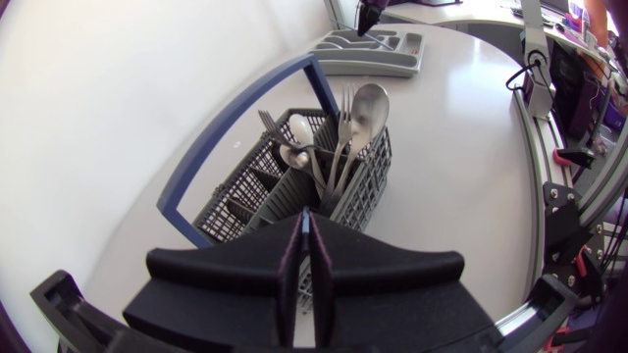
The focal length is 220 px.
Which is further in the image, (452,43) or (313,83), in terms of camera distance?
(452,43)

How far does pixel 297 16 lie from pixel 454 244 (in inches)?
46.84

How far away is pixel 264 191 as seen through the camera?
0.30 metres

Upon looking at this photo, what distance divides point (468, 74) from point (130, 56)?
939mm

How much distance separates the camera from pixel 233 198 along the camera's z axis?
27.1 centimetres

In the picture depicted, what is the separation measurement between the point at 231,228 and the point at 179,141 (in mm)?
529

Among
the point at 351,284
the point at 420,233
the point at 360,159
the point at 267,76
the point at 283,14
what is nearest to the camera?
the point at 351,284

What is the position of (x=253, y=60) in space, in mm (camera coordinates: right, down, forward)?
(-214, -417, 849)

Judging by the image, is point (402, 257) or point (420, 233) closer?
point (402, 257)

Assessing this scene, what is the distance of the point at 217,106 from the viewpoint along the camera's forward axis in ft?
2.49

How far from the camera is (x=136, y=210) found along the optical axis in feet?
1.66

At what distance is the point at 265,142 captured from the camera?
11.72 inches

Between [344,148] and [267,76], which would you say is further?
[344,148]

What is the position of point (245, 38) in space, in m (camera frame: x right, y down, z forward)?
(-0.240, -0.495, 0.790)

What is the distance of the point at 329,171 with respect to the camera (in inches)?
10.47

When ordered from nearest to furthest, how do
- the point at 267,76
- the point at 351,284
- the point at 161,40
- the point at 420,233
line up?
the point at 351,284 → the point at 267,76 → the point at 420,233 → the point at 161,40

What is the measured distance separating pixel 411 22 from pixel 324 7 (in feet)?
1.92

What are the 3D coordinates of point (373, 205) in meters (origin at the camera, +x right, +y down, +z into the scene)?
(0.089, 0.059, 0.277)

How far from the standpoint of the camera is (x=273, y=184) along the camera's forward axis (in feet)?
0.90

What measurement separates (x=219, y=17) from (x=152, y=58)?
0.997ft

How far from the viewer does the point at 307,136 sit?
25.0cm

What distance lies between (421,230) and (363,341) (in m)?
0.28

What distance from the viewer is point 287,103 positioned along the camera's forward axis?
58.0cm
